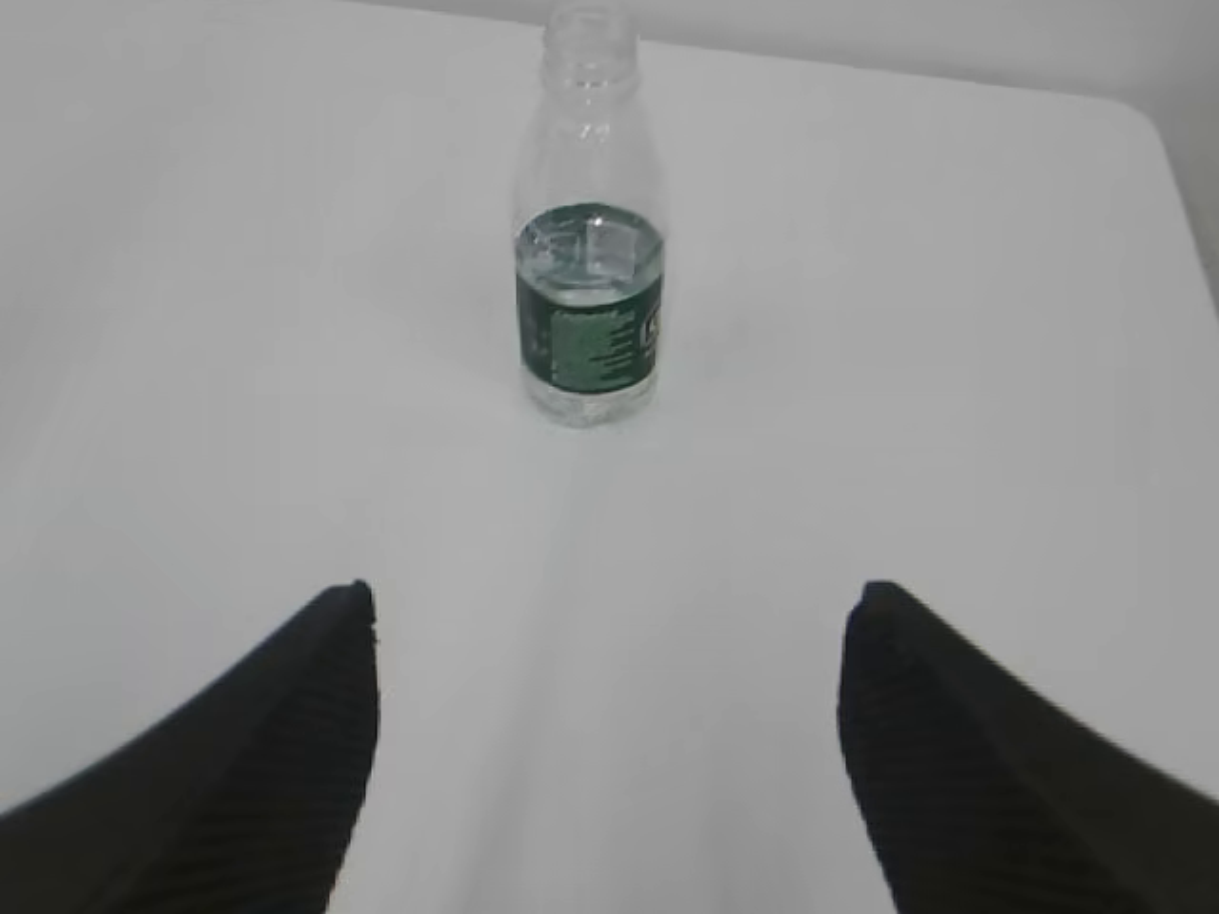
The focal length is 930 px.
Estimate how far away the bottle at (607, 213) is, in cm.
33.5
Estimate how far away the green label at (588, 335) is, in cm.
36.9
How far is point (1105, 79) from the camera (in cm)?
58.9
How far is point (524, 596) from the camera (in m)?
0.362
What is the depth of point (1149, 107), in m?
0.599
